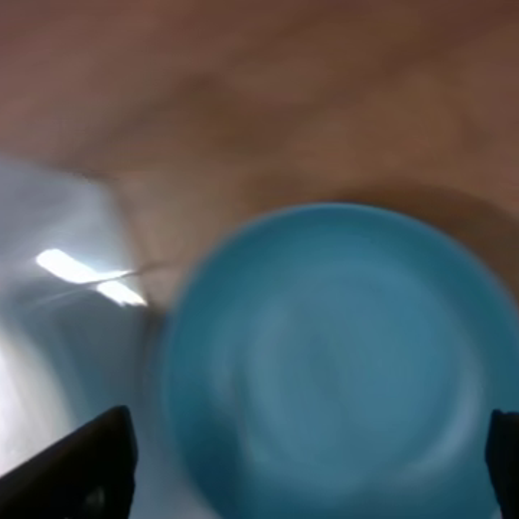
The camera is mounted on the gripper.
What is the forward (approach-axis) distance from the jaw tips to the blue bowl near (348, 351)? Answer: About 16.1 centimetres
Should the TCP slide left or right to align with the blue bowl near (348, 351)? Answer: Right
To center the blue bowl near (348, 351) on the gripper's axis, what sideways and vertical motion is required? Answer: 1.4 centimetres right / 9.6 centimetres down
